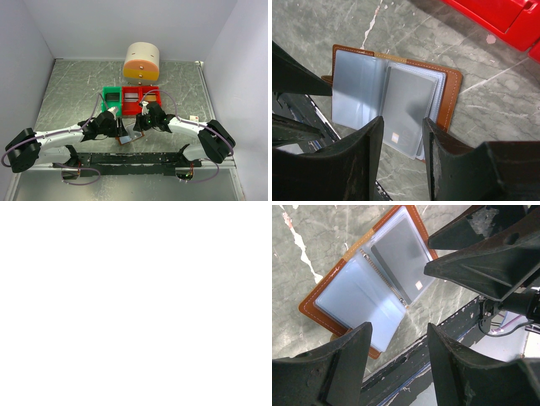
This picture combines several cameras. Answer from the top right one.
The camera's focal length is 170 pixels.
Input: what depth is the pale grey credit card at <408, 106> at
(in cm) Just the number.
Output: 16.9
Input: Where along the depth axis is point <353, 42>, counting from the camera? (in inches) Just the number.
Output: 8.2
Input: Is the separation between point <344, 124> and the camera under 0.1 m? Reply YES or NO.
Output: NO.
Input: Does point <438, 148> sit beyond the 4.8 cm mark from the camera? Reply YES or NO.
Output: YES.
